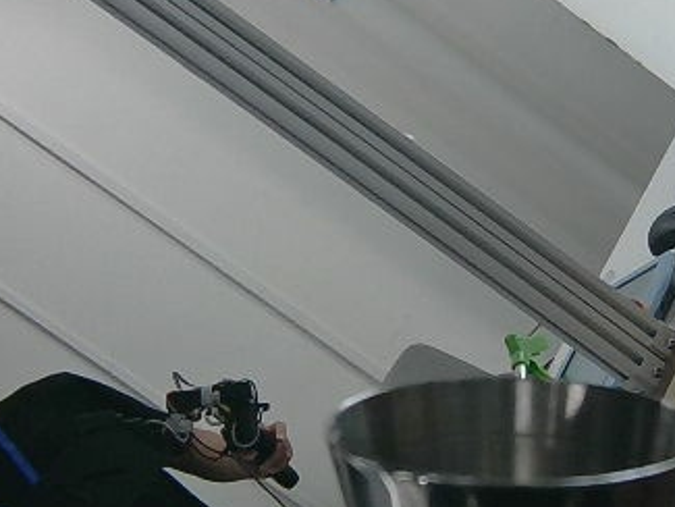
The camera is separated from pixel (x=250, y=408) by 1.4 metres.
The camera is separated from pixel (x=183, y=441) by 1.4 metres.
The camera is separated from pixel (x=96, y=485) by 1.3 metres.
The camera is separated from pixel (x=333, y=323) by 2.8 metres.
